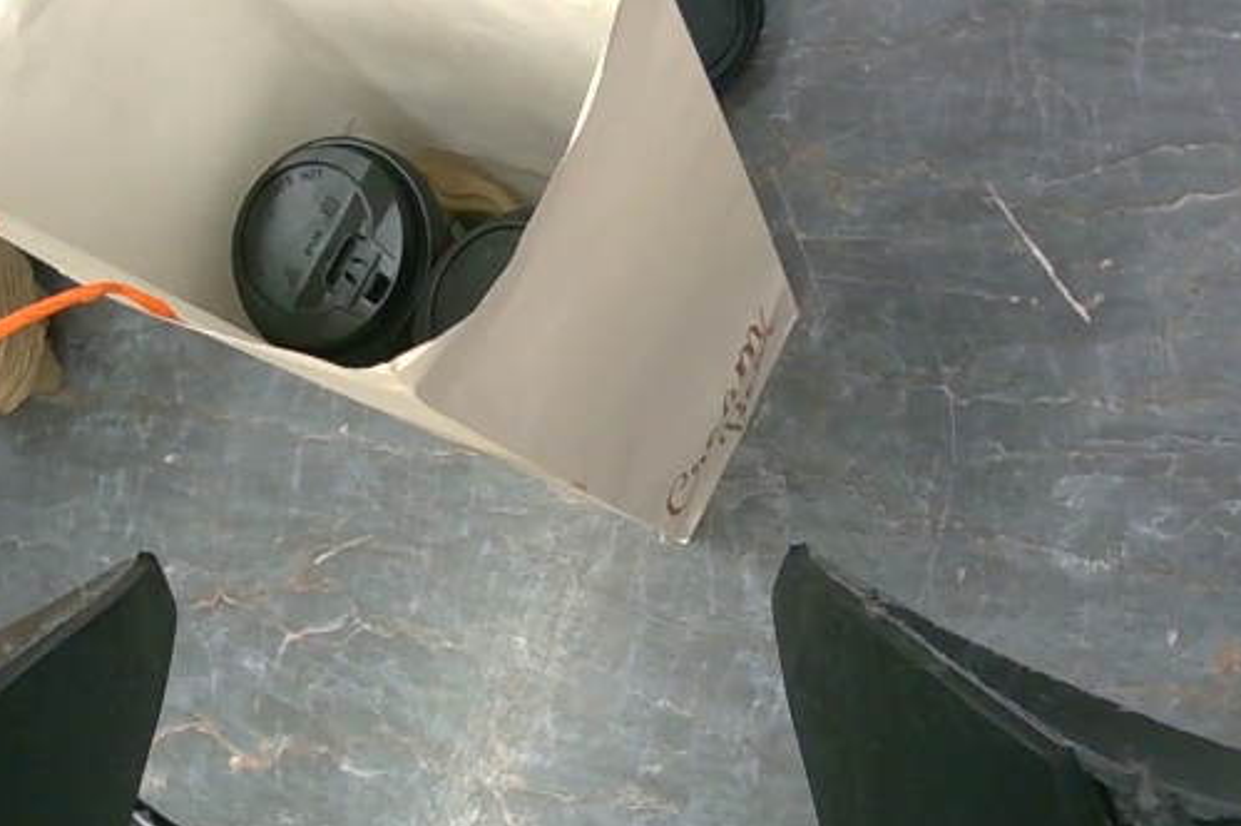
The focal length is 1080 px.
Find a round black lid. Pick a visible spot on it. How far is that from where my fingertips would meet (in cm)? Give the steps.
Where the fingertips would meet: pixel (470, 580), depth ≈ 15.0 cm
Round black lid: pixel (468, 255), depth ≈ 38.9 cm
Forward = object depth - fingertip depth = 38.9 - 15.0 = 23.9 cm
Right of the fingertips ≈ -0.3 cm
Down from the fingertips ≈ -9.0 cm
Straight-line distance = √(forward² + right² + down²) = √(23.9² + (-0.3)² + (-9.0)²) = 25.5 cm
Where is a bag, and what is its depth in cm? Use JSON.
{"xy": [140, 26], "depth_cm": 36.6}
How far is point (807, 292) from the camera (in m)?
0.459
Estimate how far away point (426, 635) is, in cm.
49.8
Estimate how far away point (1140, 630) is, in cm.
39.0
